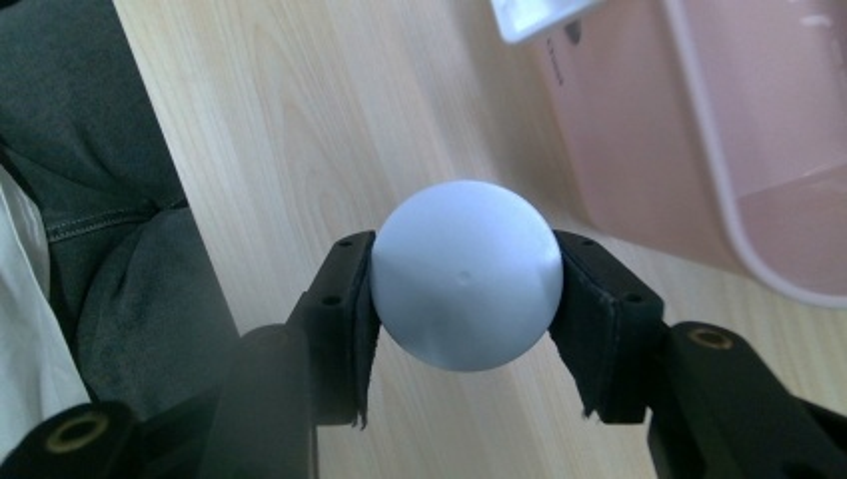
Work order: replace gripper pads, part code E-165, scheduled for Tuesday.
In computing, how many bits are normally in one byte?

One byte normally contains eight bits.

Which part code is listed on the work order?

The part code listed is E-165.

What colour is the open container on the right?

Pale pink

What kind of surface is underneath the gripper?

It is a light wood-grain tabletop.

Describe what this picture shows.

A two-jawed gripper holds a smooth, round object near an open plastic container, with part of a person's clothing visible at the left.

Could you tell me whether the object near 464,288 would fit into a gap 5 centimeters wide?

yes

